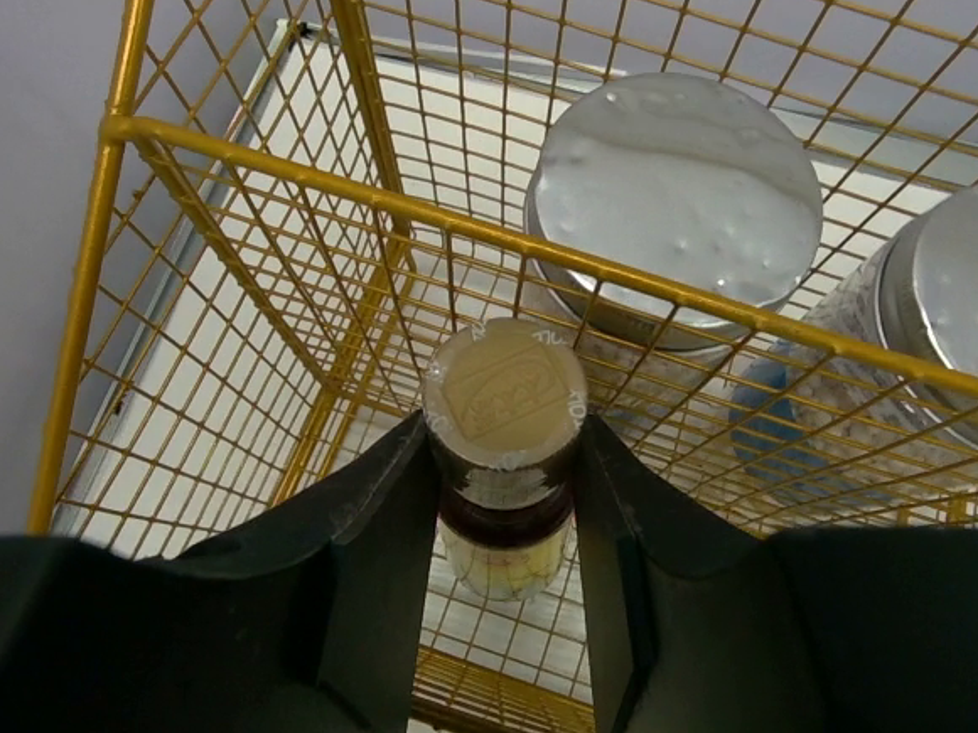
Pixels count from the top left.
(1) Which way, and how far, should the hand shift sideways to be centered on the silver lid located at (x=668, y=174)? Report lengths in millimeters. Tell me briefly.
Solution: 32 millimeters right to line up with the silver lid located at (x=668, y=174).
(2) how much further does the gripper need to advance to be level with the silver lid located at (x=668, y=174)
Report lengths in millimeters. Tell me briefly.
Solution: I'd say 28 millimeters.
